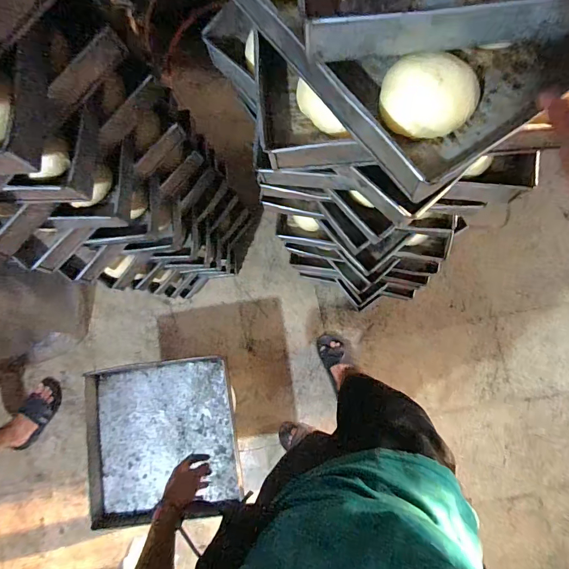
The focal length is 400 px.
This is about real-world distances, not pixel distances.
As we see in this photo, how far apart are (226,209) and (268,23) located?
2.811ft

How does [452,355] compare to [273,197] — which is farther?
[452,355]

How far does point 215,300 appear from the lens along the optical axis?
1659mm

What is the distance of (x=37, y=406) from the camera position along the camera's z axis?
164.6cm

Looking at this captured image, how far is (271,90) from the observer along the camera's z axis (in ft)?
1.810

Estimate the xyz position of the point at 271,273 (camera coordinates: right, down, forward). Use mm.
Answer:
(-52, -43, 1625)

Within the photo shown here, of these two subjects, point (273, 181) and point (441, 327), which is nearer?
point (273, 181)

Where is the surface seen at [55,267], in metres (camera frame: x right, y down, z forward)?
(-0.471, -0.034, 0.817)

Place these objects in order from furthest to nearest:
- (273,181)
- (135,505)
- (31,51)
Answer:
1. (135,505)
2. (273,181)
3. (31,51)

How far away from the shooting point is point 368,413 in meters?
0.705

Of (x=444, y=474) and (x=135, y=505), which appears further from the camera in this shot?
(x=135, y=505)

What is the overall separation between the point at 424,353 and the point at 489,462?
0.461 metres

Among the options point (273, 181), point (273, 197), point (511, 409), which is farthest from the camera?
point (511, 409)

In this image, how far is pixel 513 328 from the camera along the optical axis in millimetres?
1510

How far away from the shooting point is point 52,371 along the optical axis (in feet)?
5.852

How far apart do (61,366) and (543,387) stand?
199.1cm

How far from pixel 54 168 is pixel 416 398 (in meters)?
1.376

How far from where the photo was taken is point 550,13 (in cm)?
36.5

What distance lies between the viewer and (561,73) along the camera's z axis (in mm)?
453

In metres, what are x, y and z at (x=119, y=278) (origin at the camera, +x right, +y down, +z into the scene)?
(-0.423, -0.016, 1.024)

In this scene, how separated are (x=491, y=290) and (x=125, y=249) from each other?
1301mm

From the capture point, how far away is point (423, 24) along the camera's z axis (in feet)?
1.210

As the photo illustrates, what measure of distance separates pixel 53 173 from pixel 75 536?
1.615 meters
